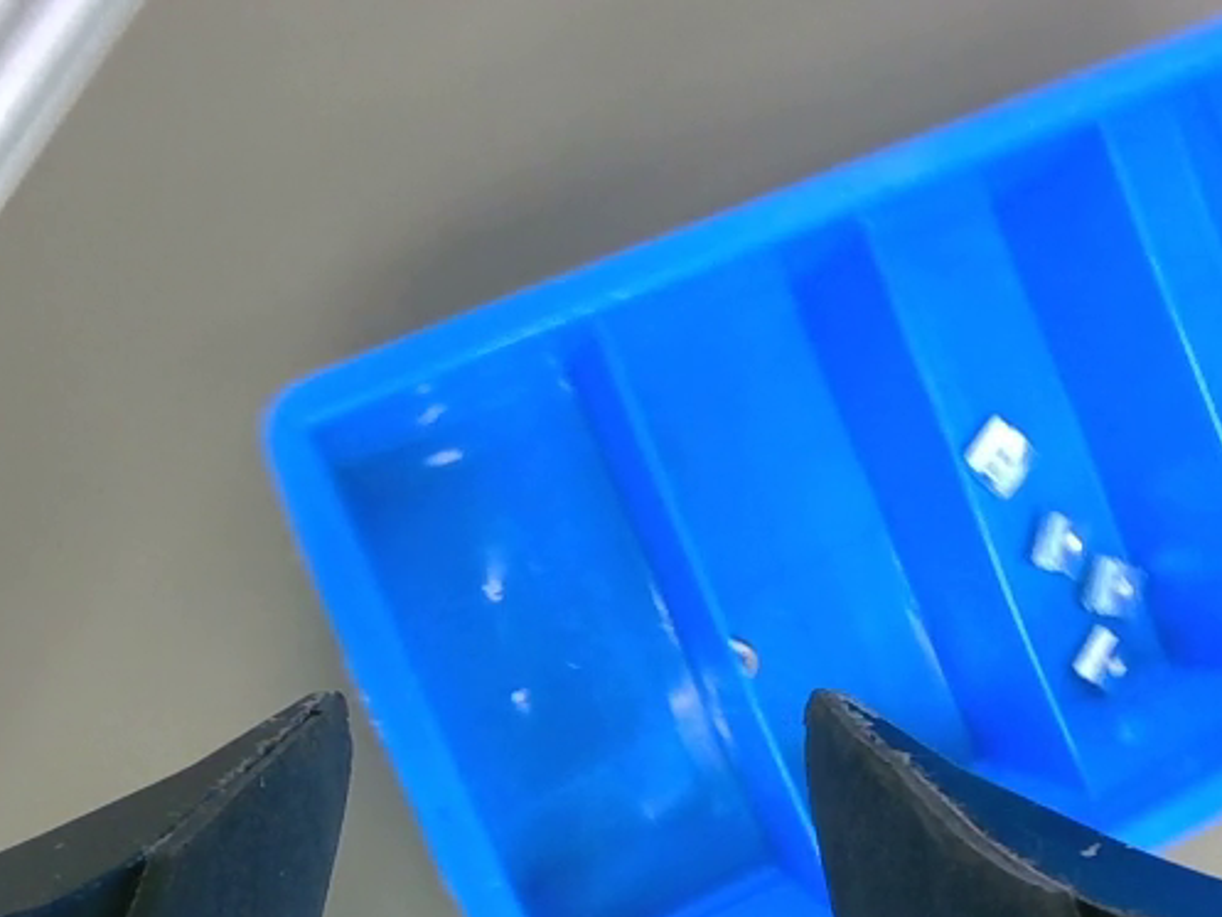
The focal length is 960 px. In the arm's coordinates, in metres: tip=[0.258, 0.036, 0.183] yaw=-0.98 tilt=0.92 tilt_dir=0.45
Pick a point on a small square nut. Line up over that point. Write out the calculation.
Small square nut: pixel (1001, 453)
Spot straight below the gripper: (492, 671)
Gap right in the picture ≈ 0.174 m
Gap up in the picture ≈ 0.073 m
Picture right, in the arm's axes = (cos(yaw), sin(yaw)) = (cos(-0.98), sin(-0.98)) = (0.557, -0.830)
Picture up, in the arm's axes = (-sin(yaw), cos(yaw)) = (0.830, 0.557)
Move = gap right * picture right + gap up * picture up = 0.174 * (0.557, -0.830) + 0.073 * (0.830, 0.557) = (0.158, -0.104) m
Target = tip + move = (0.258, 0.036) + (0.158, -0.104) = (0.416, -0.068) m
Distance to move = sqrt(0.158^2 + (-0.104)^2) = 0.189 m
Lined up before moving (within 0.02 m)? 0.189 >= 0.02, so no
